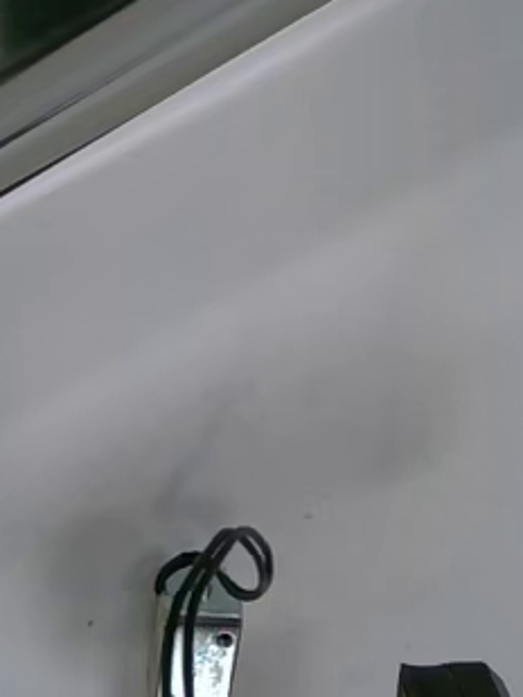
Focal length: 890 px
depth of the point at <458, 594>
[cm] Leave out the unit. 13.2
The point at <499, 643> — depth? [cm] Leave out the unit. 13.7
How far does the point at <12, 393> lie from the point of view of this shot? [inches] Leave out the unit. 4.4
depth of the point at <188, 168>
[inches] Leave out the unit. 4.1
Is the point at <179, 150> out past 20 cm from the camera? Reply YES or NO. NO
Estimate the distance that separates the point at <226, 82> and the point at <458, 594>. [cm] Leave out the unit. 8.0
